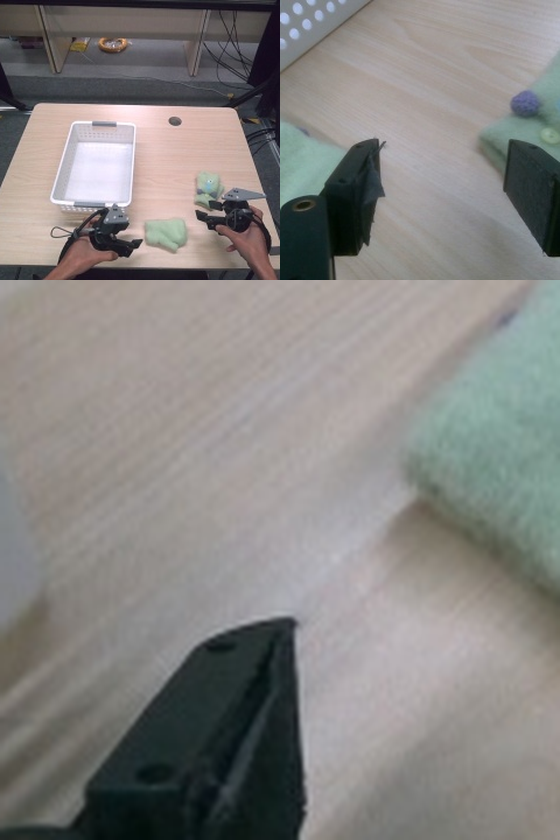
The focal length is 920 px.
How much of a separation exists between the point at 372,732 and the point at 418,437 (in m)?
0.046

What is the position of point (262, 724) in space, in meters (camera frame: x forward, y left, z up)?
(0.085, 0.001, -0.015)

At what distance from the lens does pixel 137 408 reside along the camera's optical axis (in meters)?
0.170

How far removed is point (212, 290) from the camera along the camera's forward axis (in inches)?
7.21

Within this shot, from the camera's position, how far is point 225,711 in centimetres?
8.0

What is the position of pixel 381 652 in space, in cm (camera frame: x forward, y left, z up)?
(14.6, -1.6, -1.5)

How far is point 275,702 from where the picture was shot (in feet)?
0.293

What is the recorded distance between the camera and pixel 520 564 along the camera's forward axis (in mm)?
149

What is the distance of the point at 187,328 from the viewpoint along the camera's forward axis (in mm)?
178

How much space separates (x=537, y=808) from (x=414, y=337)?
0.094 meters

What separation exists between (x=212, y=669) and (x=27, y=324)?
0.363ft

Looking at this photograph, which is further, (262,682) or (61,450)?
(61,450)

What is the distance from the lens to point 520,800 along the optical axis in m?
0.134

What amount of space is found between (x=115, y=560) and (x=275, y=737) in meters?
0.073

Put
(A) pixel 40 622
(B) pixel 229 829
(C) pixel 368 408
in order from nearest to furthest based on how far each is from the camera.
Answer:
(B) pixel 229 829
(A) pixel 40 622
(C) pixel 368 408

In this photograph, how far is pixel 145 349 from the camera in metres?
0.176

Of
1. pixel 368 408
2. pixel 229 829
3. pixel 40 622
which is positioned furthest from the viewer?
pixel 368 408

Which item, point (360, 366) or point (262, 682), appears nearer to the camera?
point (262, 682)

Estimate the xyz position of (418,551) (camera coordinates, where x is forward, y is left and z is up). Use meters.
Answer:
(0.155, -0.024, 0.001)

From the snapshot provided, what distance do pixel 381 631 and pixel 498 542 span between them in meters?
0.024

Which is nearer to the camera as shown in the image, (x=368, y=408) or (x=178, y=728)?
(x=178, y=728)

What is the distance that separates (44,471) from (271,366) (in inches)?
1.73

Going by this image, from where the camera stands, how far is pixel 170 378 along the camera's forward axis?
0.566 ft
